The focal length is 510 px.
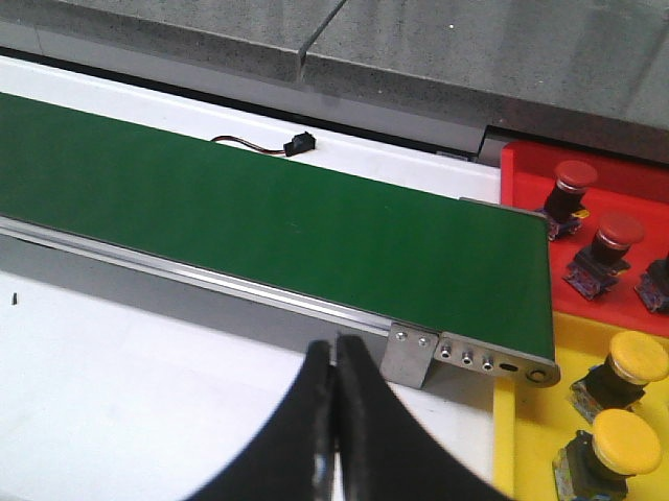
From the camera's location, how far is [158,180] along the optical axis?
17.20 inches

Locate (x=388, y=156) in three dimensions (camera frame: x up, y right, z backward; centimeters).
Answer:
(10.0, 6.9, -62.0)

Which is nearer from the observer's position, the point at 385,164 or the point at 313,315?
the point at 313,315

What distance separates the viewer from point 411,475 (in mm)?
65

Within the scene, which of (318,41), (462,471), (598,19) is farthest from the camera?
(598,19)

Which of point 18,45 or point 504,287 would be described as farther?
point 18,45

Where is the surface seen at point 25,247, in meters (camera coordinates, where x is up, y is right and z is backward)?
(-0.008, -0.272, -0.463)

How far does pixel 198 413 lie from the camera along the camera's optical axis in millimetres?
367

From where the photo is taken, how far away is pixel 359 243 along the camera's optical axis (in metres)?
0.403

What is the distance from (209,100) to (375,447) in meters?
0.659

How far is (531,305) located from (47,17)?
65.1 centimetres

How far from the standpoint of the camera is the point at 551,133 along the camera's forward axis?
0.564 m

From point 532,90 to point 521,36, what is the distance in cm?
15.4

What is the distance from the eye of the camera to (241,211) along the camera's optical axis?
1.369 feet

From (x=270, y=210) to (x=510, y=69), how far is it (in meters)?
0.355

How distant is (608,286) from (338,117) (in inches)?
14.06

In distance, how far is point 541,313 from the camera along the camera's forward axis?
367 mm

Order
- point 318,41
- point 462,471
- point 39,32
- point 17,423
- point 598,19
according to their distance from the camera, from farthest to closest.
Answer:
1. point 598,19
2. point 39,32
3. point 318,41
4. point 17,423
5. point 462,471

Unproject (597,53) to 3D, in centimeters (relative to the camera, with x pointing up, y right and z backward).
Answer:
(23.3, 33.5, -65.3)

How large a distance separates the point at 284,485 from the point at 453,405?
352mm

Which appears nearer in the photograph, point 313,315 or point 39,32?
point 313,315

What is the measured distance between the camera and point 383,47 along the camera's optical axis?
2.006 feet

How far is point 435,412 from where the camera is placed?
1.253ft
